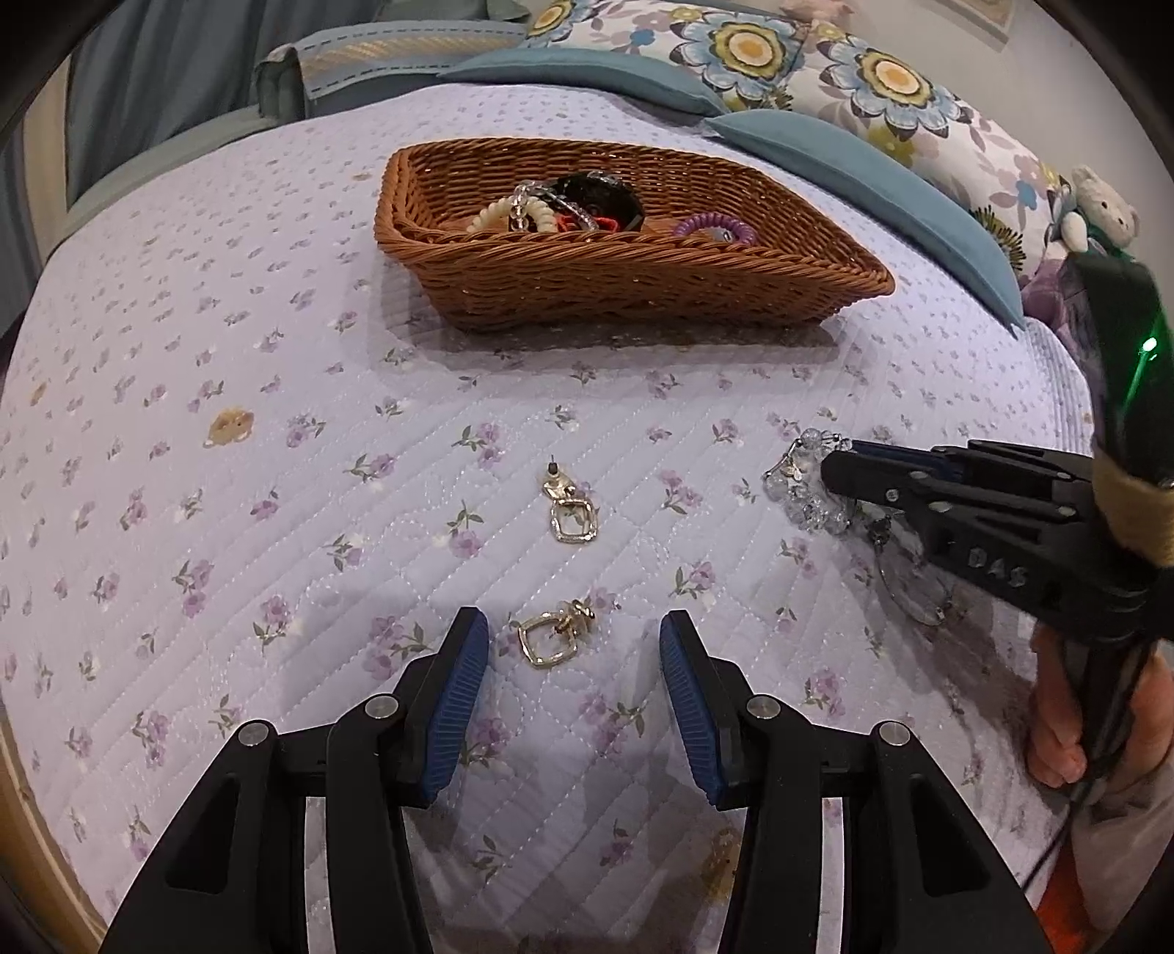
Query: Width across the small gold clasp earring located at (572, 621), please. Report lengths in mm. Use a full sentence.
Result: Width-wise, the small gold clasp earring located at (572, 621) comes in at 15 millimeters.
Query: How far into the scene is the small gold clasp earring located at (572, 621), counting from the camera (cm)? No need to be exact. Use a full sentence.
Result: The distance from the camera to the small gold clasp earring located at (572, 621) is 13 centimeters.
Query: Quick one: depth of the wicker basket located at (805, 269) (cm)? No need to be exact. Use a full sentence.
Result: From the viewpoint of this photo, the wicker basket located at (805, 269) is 18 centimeters away.
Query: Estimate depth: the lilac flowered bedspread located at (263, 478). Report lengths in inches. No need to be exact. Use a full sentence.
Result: In this image, the depth of the lilac flowered bedspread located at (263, 478) is roughly 5 inches.
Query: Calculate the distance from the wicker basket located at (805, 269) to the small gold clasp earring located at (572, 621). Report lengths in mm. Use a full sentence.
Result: The distance of the wicker basket located at (805, 269) from the small gold clasp earring located at (572, 621) is about 189 millimeters.
